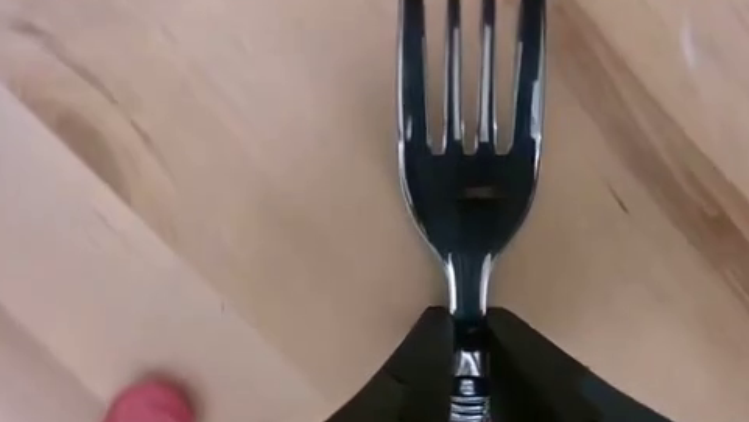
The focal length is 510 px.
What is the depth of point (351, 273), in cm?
9.6
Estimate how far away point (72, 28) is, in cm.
8.6
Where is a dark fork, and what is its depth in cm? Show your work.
Location: (469, 189)
Edge pixels: (403, 191), (533, 193)
Apparent span = √((533 - 403)² + (193 - 191)²) = 130 px
Actual span ≈ 2.3 cm
Distance from the camera = focal length × actual span / apparent span = 510 × 2.3 / 130 = 9.0 cm
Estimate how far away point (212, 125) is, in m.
0.089
